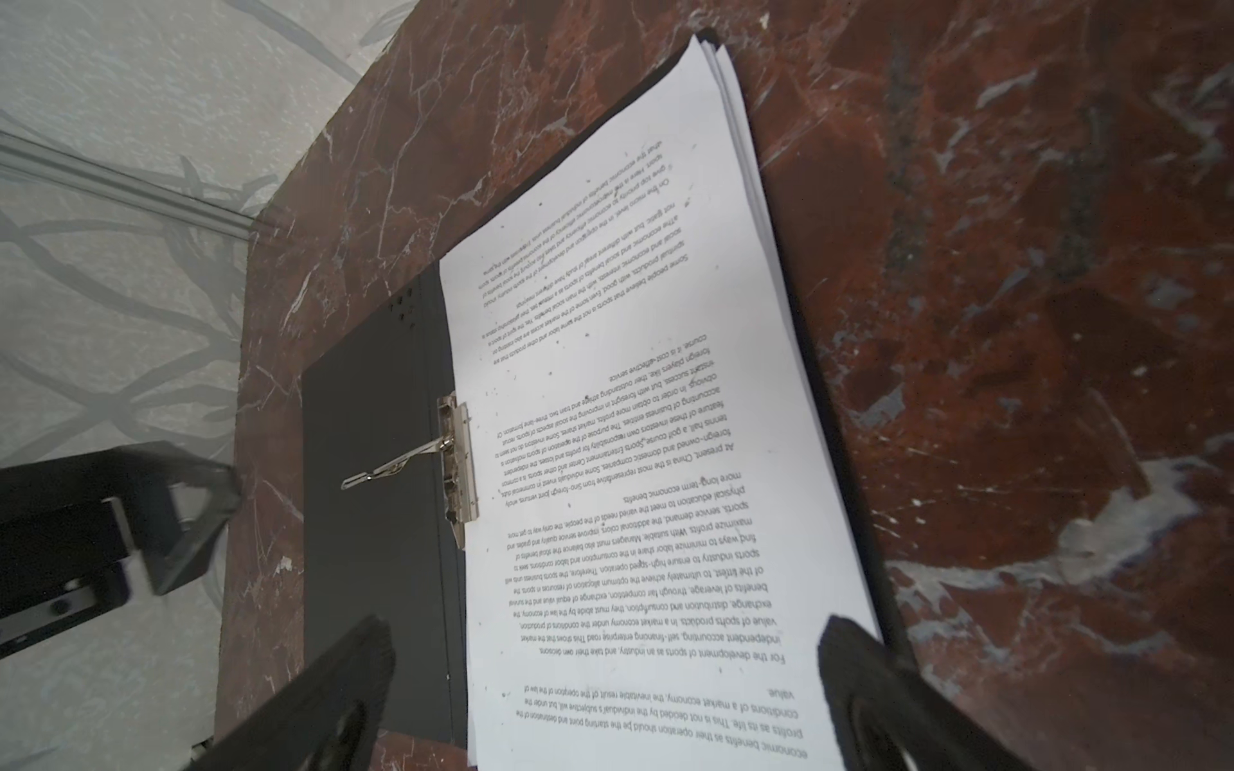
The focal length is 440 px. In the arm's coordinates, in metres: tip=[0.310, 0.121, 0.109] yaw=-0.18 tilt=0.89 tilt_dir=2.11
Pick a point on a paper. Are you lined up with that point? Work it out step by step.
Paper: at (662, 558)
Where the gripper would land if lowered vertically: (750, 561)
Gap right in the picture ≈ -0.039 m
Gap up in the picture ≈ -0.004 m
Picture right, in the arm's axes = (cos(yaw), sin(yaw)) = (cos(-0.18), sin(-0.18)) = (0.984, -0.179)
Picture up, in the arm's axes = (-sin(yaw), cos(yaw)) = (0.179, 0.984)
Move = gap right × picture right + gap up × picture up = -0.039 × (0.984, -0.179) + (-0.004) × (0.179, 0.984) = (-0.039, 0.003) m
New position = tip + move = (0.310, 0.121) + (-0.039, 0.003) = (0.271, 0.124) m
Length of the move = √((-0.039)² + 0.003²) = 0.039 m
Lined up (within 0.02 m)? 0.039 ≥ 0.02, so no
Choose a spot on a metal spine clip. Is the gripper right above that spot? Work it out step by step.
Metal spine clip: at (452, 443)
Where the gripper would land if lowered vertically: (750, 561)
Gap right in the picture ≈ -0.194 m
Gap up in the picture ≈ 0.047 m
Picture right, in the arm's axes = (cos(yaw), sin(yaw)) = (cos(-0.18), sin(-0.18)) = (0.984, -0.179)
Picture up, in the arm's axes = (-sin(yaw), cos(yaw)) = (0.179, 0.984)
Move = gap right × picture right + gap up × picture up = -0.194 × (0.984, -0.179) + 0.047 × (0.179, 0.984) = (-0.182, 0.081) m
New position = tip + move = (0.310, 0.121) + (-0.182, 0.081) = (0.128, 0.202) m
Length of the move = √((-0.182)² + 0.081²) = 0.199 m
Lined up (within 0.02 m)? 0.199 ≥ 0.02, so no
